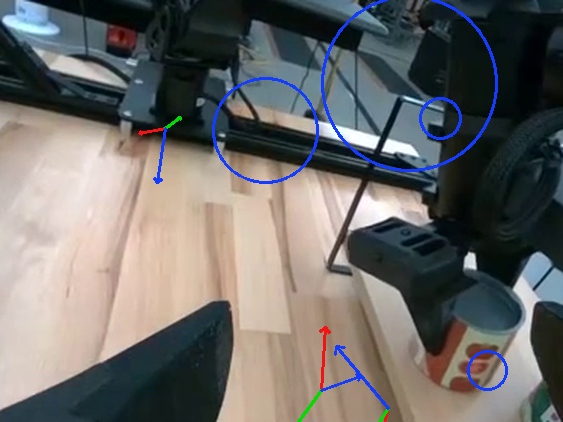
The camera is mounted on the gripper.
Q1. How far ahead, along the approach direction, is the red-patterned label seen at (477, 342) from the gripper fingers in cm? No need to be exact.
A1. 17 centimetres

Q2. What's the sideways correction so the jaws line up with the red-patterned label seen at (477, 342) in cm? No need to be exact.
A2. 7 centimetres right

